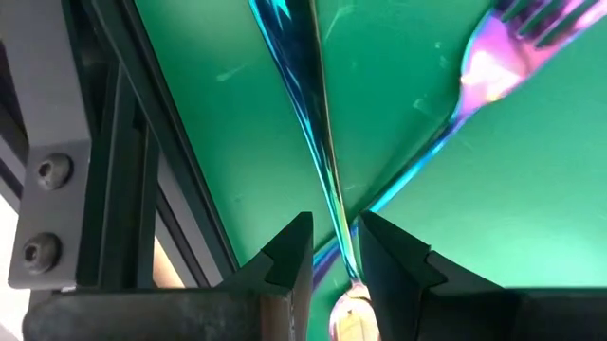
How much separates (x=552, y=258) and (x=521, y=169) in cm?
6.6

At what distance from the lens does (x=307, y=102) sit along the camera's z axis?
11.6 centimetres

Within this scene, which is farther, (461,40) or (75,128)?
(461,40)

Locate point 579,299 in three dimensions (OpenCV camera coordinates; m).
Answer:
(0.032, 0.015, 0.035)

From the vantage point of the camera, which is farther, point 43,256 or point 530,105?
point 530,105

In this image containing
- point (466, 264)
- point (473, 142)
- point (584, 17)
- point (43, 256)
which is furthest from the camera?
point (466, 264)

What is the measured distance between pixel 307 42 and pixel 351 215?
0.08 meters

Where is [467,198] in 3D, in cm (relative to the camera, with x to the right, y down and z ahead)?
(7.6, 1.2, 14.5)

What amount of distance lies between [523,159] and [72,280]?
6.35 inches

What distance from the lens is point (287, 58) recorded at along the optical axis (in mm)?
108

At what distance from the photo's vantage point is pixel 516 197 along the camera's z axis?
0.465ft

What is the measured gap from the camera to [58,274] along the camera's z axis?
70 mm

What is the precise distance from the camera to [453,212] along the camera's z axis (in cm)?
15.0

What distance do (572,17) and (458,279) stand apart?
0.313 ft

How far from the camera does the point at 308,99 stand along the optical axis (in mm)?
115

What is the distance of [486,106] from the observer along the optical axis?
0.12 metres

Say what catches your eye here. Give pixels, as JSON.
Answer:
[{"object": "slim blue handle", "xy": [303, 113]}]

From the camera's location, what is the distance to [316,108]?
0.384 feet
